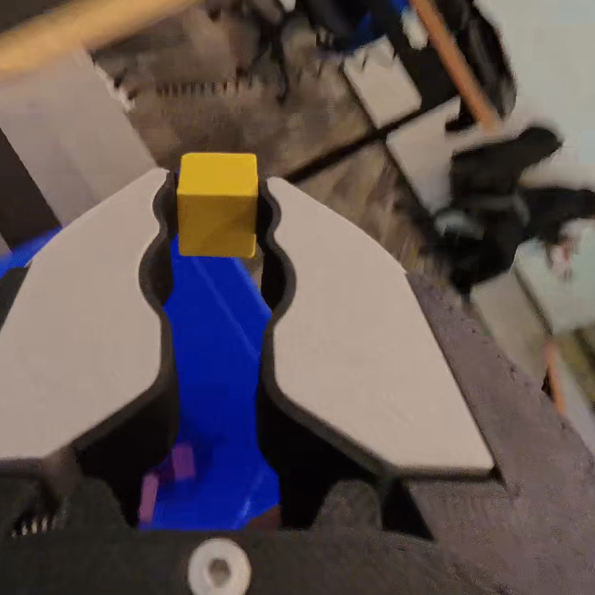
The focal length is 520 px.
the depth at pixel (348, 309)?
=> About 0.090 metres.
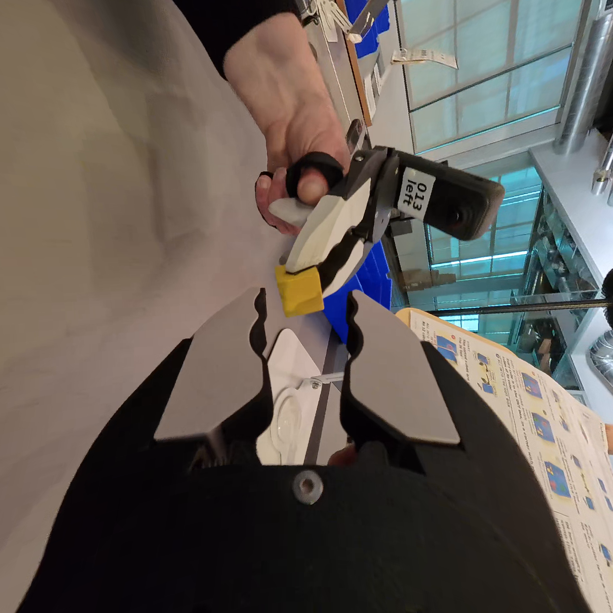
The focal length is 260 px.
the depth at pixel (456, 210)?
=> About 0.203 metres.
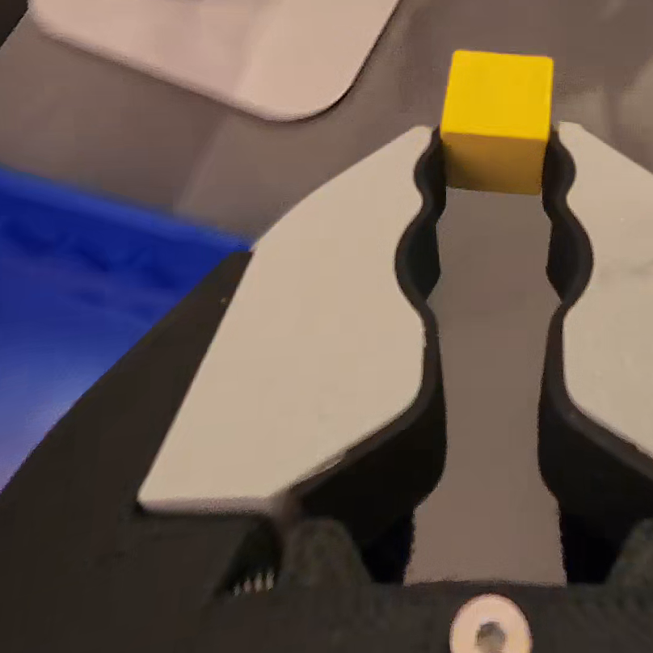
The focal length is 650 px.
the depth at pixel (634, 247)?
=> About 0.085 metres.
